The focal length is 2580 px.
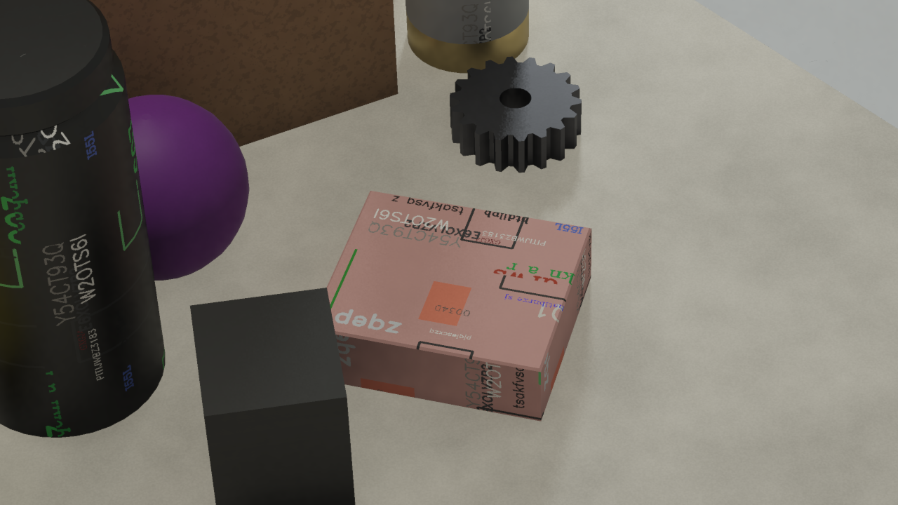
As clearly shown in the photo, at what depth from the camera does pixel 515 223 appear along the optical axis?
932 millimetres

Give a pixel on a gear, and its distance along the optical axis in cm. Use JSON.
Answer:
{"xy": [515, 114], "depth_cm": 99.1}

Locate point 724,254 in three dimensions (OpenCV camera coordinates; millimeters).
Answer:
(102, 1, 955)

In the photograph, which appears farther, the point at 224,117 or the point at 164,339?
the point at 224,117

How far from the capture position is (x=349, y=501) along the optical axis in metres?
0.867

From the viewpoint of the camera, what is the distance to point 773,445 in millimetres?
885

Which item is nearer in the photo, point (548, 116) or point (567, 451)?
point (567, 451)

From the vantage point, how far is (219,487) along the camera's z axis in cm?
85.1

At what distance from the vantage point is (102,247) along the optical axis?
840 millimetres

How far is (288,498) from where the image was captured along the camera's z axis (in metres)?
0.860

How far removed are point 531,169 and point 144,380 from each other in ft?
0.609

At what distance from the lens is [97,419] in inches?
34.90

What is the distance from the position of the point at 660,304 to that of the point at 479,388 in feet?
0.278

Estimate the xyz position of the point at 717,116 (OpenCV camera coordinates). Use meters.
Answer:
(0.105, -0.054, 1.012)

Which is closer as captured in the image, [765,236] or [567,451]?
[567,451]

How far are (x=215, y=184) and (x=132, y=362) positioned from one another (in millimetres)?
75

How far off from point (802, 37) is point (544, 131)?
1.111 metres

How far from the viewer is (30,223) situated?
82.0cm
